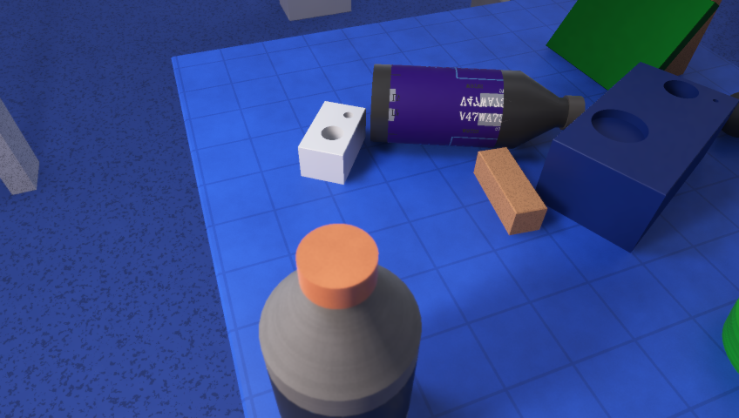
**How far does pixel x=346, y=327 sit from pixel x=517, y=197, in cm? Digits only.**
23.6

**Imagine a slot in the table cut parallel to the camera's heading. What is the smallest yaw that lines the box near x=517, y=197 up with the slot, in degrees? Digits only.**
15

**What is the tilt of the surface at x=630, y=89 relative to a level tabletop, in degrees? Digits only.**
0

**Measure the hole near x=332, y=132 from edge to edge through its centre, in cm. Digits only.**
1.9

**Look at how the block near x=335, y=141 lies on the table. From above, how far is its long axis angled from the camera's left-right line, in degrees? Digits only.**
74

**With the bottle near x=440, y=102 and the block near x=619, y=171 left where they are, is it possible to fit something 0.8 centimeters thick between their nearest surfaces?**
nope

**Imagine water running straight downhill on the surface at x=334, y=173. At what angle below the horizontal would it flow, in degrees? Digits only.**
90

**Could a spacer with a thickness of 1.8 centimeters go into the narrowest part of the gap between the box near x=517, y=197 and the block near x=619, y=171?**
nope

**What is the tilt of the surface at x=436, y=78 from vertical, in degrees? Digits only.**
77

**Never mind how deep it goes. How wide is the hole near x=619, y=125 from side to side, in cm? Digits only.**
4.2

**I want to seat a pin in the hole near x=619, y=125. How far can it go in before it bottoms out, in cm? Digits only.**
0.8

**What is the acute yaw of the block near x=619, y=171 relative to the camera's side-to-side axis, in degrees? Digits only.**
46

